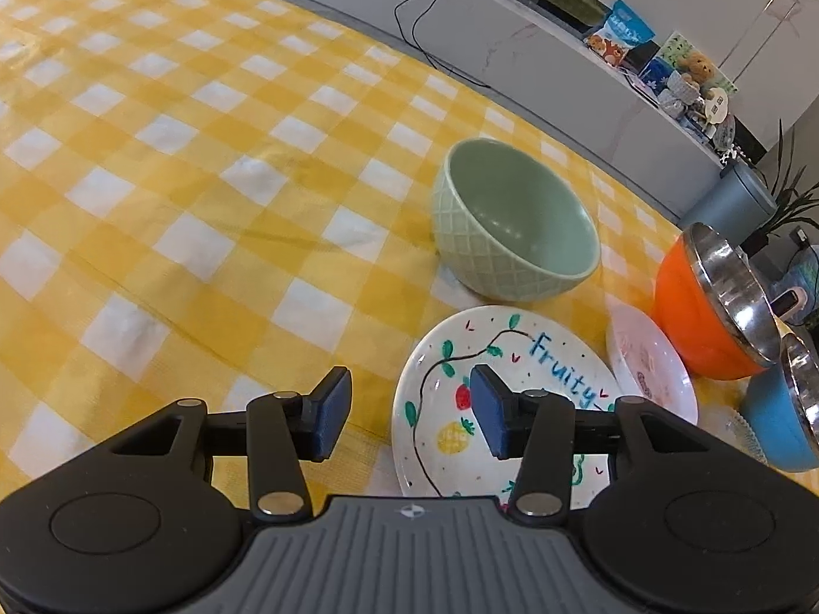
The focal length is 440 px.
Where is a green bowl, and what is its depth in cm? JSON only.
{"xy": [512, 230], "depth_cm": 25.5}
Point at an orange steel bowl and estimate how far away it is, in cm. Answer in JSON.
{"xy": [711, 307], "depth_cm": 22.7}
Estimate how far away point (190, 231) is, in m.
0.182
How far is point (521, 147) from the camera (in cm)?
36.6
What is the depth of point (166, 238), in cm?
17.4
